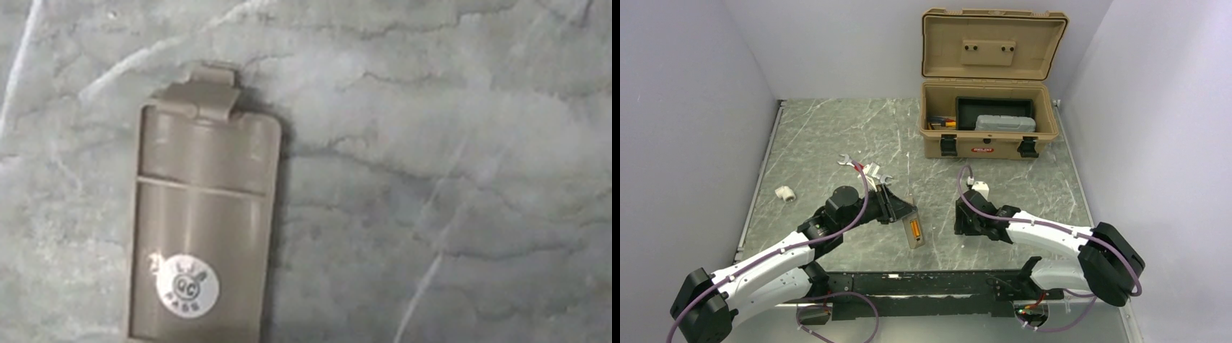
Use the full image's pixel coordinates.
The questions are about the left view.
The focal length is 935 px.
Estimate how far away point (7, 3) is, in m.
0.151
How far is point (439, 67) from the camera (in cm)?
14.0
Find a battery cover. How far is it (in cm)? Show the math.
Position in the image: (202, 258)
Edge pixels: (135, 235), (271, 247)
Apparent size = sqrt((271 - 135)**2 + (247 - 235)**2) = 137 px
Physical size ~ 2.4 cm
Distance from the camera = focal length * physical size / apparent size = 935 * 2.4 / 137 = 16.4 cm
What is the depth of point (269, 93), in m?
0.146
